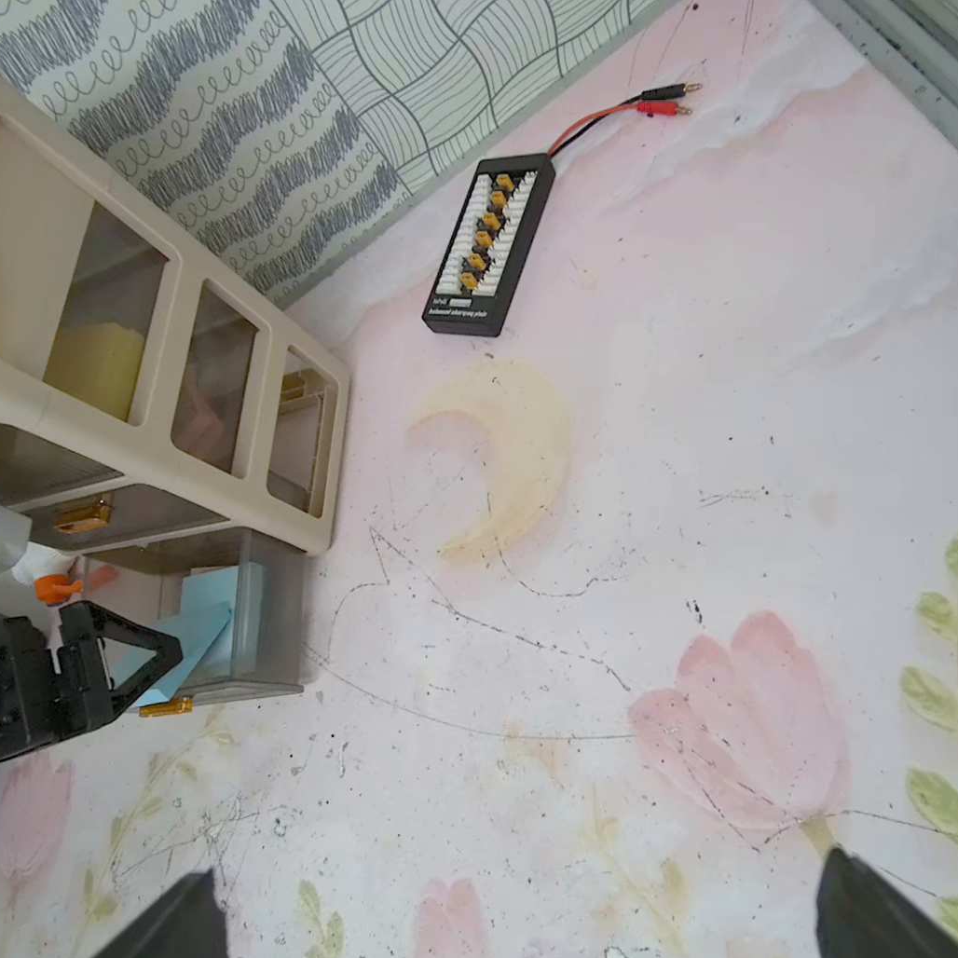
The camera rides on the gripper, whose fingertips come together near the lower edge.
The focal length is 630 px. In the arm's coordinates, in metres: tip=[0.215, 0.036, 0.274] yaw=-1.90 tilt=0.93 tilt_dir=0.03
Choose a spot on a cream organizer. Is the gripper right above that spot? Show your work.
Cream organizer: pixel (12, 338)
Spot straight below the gripper: (740, 845)
Offset right in the picture ≈ -0.282 m
Offset up in the picture ≈ 0.211 m
Picture right, in the arm's axes = (cos(yaw), sin(yaw)) = (cos(-1.90), sin(-1.90)) = (-0.323, -0.946)
Picture up, in the arm's axes = (-sin(yaw), cos(yaw)) = (0.946, -0.323)
Move = offset right * picture right + offset up * picture up = -0.282 * (-0.323, -0.946) + 0.211 * (0.946, -0.323) = (0.291, 0.199) m
New position = tip + move = (0.215, 0.036) + (0.291, 0.199) = (0.506, 0.235) m
Length of the move = sqrt(0.291^2 + 0.199^2) = 0.353 m
Lined up (within 0.02 m)? 0.353 >= 0.02, so no
